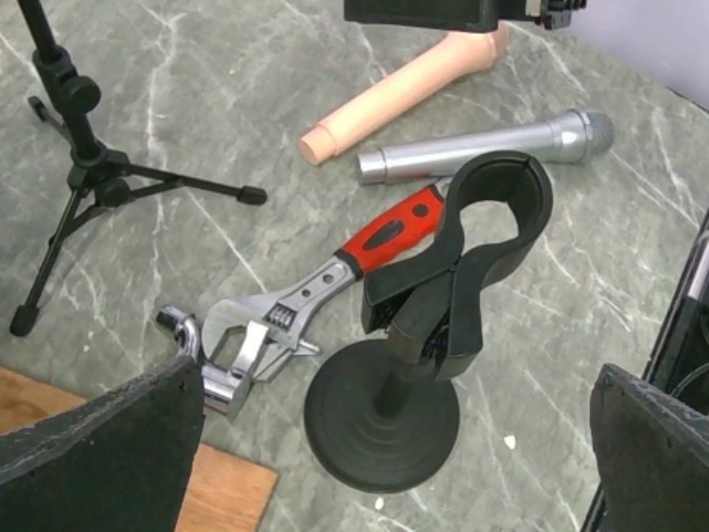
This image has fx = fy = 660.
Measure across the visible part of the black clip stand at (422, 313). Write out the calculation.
True size ≈ 4.9 cm
Edges: (364, 289), (481, 338)
Size in pixels = sqrt((481 - 364)^2 + (338 - 289)^2) = 127 px
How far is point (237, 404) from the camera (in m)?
0.44
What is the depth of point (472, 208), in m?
0.57
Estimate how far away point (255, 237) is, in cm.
51.3
